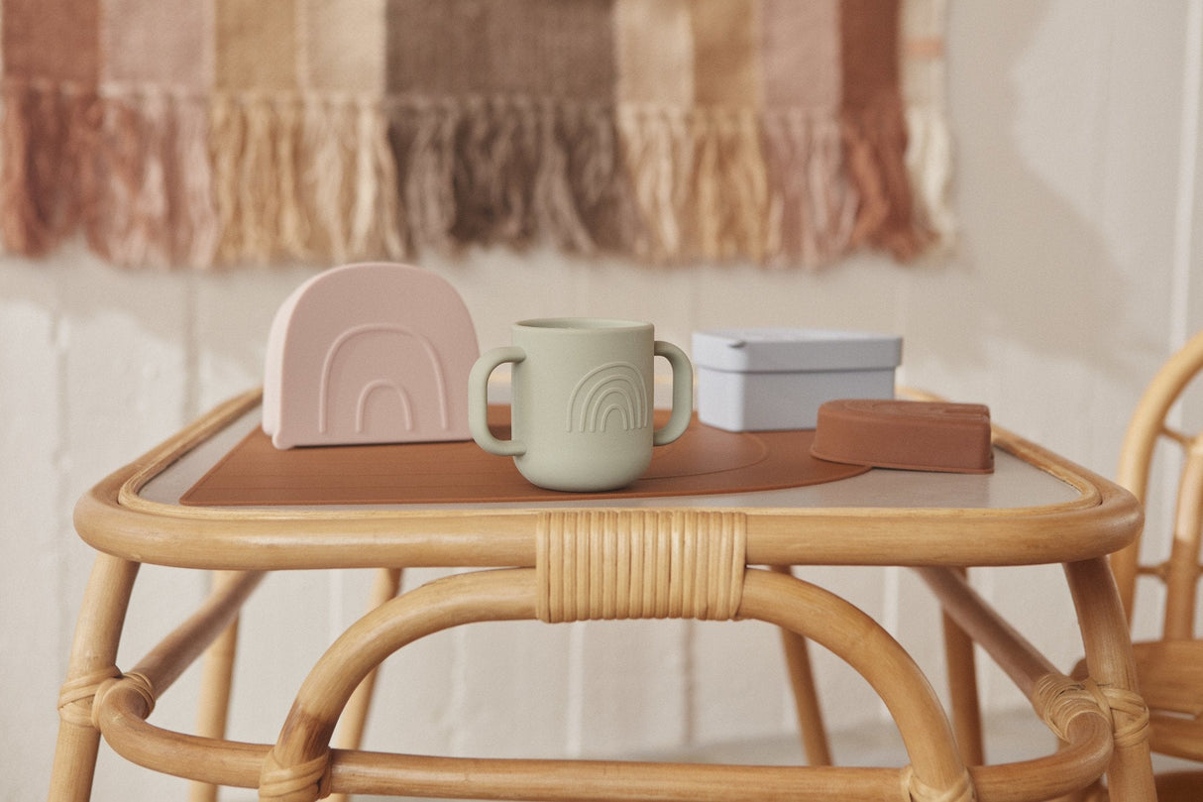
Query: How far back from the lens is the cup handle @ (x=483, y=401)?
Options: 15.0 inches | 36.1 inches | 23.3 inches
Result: 36.1 inches
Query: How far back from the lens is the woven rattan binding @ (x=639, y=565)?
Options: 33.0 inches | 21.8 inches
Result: 33.0 inches
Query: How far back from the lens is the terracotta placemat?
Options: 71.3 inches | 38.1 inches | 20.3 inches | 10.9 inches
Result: 38.1 inches
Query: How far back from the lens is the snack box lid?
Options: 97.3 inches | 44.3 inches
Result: 44.3 inches
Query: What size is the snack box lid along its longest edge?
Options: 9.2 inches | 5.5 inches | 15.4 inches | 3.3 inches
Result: 5.5 inches
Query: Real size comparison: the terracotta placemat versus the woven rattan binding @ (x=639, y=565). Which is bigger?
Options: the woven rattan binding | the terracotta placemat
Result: the terracotta placemat
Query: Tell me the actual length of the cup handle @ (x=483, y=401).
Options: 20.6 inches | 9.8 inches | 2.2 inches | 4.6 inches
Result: 2.2 inches
